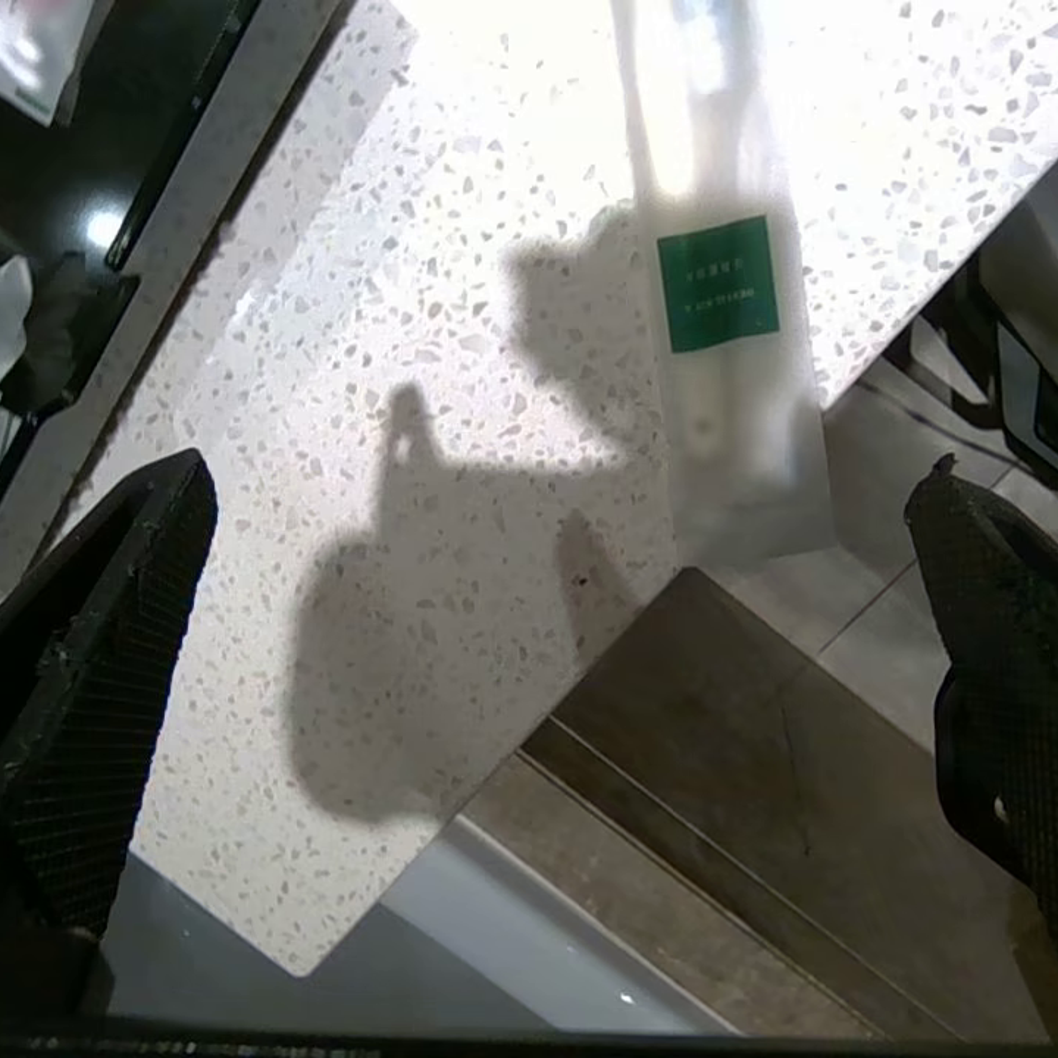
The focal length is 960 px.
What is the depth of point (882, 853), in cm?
88.3
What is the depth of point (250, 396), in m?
0.28
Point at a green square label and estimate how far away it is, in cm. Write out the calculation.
Position in the image: (716, 262)
Edge pixels: (711, 228), (726, 340)
Size in the image = sqrt((726 - 711)^2 + (340 - 228)^2) = 113 px
True size ≈ 2.7 cm
Depth = focal length * true size / size in the image = 960 * 2.7 / 113 = 22.9 cm
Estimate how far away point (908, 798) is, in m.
1.06
